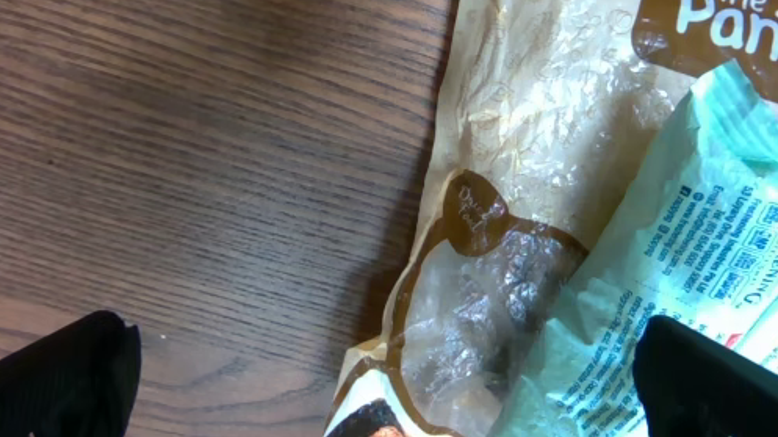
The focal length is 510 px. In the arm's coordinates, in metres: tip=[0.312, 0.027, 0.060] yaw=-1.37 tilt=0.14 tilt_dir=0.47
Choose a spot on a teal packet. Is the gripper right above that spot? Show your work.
Teal packet: pixel (738, 218)
Spot straight below the gripper: (378, 198)
Error right in the picture ≈ 0.067 m
Error up in the picture ≈ 0.024 m (measured in the arm's xy plane; from this camera angle, the point appears below the landing spot)
Picture right, in the arm's axes = (cos(yaw), sin(yaw)) = (cos(-1.37), sin(-1.37)) = (0.199, -0.980)
Picture up, in the arm's axes = (-sin(yaw), cos(yaw)) = (0.980, 0.199)
Move = error right · picture right + error up · picture up = 0.067 · (0.199, -0.980) + 0.024 · (0.980, 0.199) = (0.037, -0.061) m
Target = tip + move = (0.312, 0.027) + (0.037, -0.061) = (0.349, -0.034) m
Distance to move = √(0.037² + (-0.061)²) = 0.071 m
Lined up (within 0.02 m)? 0.071 ≥ 0.02, so no
